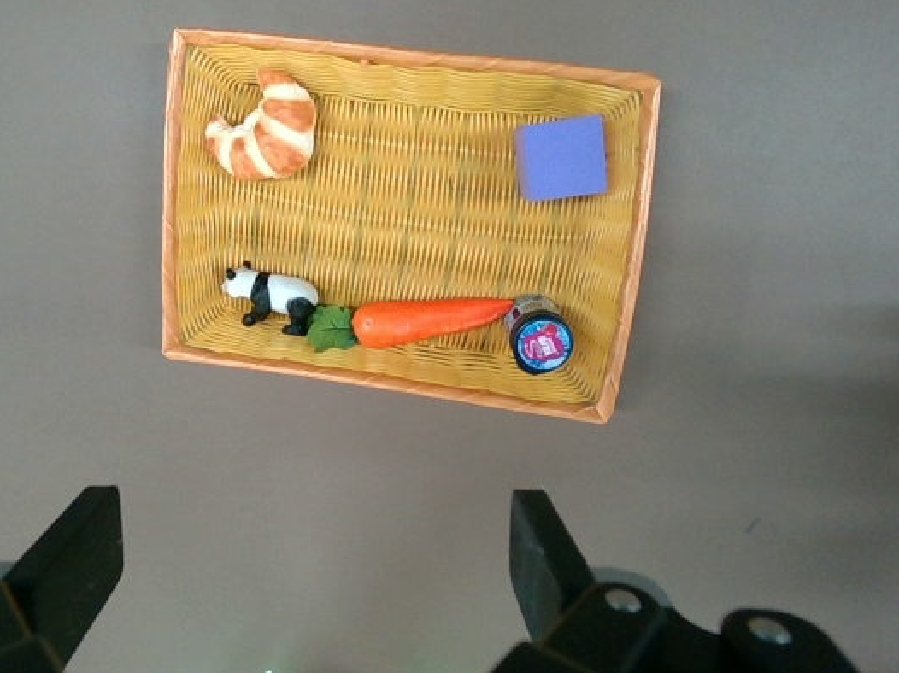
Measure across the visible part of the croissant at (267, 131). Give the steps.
Actual size ≈ 9.4 cm
Edges: (230, 171), (306, 92)
Size in pixels = √((306 - 230)² + (171 - 92)²) = 110 px
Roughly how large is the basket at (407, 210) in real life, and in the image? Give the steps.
Actual size ≈ 39.8 cm
Edges: (165, 197), (642, 250)
Size in pixels = √((642 - 165)² + (250 - 197)²) = 480 px
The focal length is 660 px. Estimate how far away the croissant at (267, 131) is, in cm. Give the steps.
Depth = focal length × actual size / size in pixels = 660 × 9.4 / 110 = 56.4 cm
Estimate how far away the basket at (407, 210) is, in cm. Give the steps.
Depth = focal length × actual size / size in pixels = 660 × 39.8 / 480 = 54.7 cm
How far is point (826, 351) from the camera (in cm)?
58.5
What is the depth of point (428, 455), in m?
0.644
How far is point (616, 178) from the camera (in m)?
0.541
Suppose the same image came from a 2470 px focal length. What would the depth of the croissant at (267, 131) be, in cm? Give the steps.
Depth = focal length × actual size / size in pixels = 2470 × 9.4 / 110 = 211.1 cm
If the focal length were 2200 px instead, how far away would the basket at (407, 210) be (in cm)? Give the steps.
Depth = focal length × actual size / size in pixels = 2200 × 39.8 / 480 = 182.4 cm
